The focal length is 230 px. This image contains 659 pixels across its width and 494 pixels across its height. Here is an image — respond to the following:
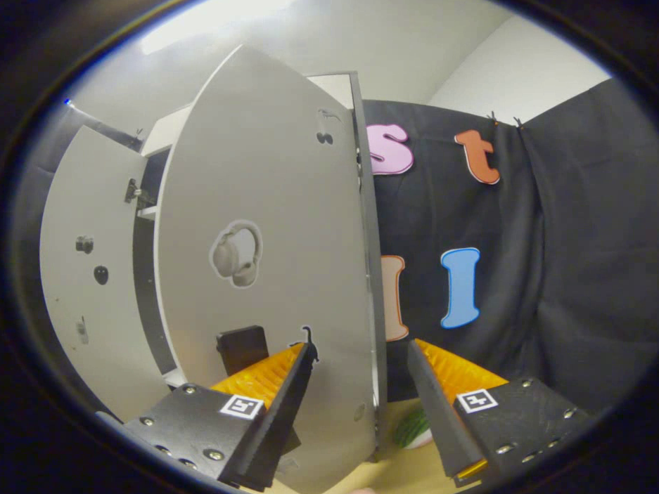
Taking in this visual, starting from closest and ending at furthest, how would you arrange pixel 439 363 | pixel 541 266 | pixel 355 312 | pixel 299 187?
pixel 439 363
pixel 299 187
pixel 355 312
pixel 541 266

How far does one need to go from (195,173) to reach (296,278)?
0.12m

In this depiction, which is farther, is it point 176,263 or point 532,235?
point 532,235

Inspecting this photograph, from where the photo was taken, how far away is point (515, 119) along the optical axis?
2.338 feet

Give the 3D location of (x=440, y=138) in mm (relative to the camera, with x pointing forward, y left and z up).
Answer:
(692, -410, 479)

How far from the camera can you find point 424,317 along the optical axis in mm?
665

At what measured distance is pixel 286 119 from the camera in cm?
19.1

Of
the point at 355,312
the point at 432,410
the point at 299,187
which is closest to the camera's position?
the point at 432,410

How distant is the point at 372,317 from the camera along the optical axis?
0.29m

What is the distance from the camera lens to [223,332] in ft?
0.39

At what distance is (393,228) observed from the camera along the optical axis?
67.6 centimetres

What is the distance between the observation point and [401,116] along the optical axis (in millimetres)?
705

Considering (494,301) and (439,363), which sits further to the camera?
(494,301)

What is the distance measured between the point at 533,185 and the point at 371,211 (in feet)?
2.99

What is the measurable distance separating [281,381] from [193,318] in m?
0.06

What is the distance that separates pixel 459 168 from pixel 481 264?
0.41 meters

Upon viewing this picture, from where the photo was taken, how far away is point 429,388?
0.262ft

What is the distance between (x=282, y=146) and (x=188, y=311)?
0.17 metres

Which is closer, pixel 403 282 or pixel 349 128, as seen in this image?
pixel 349 128

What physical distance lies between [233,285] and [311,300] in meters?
0.09

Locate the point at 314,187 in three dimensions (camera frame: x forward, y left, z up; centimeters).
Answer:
(22.5, 1.7, 6.9)

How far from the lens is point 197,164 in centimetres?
11.6

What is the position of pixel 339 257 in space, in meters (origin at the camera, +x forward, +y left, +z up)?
(0.253, -0.011, -0.013)
